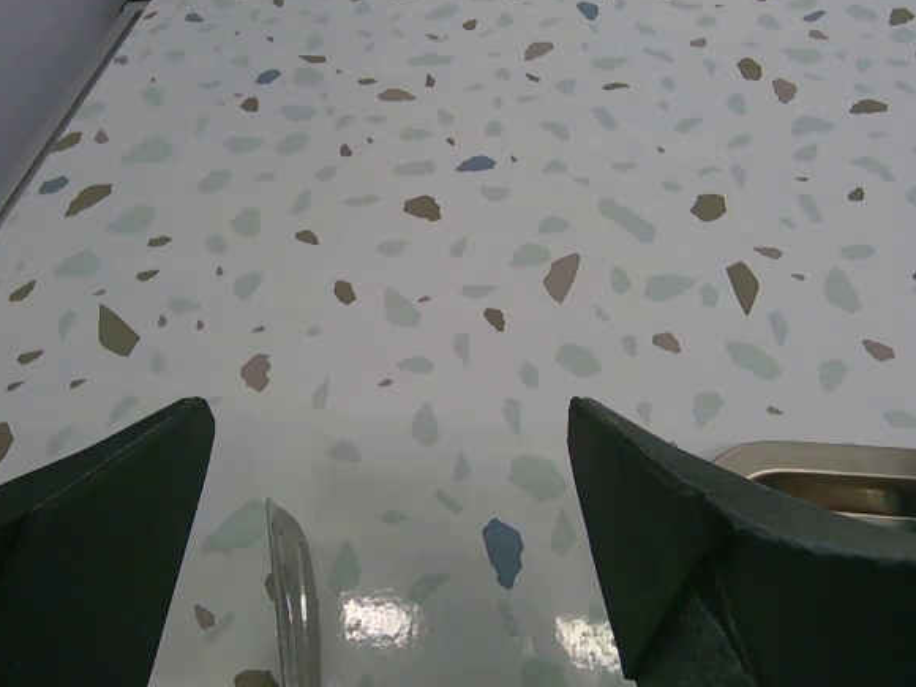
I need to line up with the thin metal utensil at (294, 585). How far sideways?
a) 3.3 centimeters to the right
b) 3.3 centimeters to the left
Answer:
b
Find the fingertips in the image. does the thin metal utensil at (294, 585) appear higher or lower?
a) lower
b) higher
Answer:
a
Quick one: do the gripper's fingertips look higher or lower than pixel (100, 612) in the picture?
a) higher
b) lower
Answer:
a
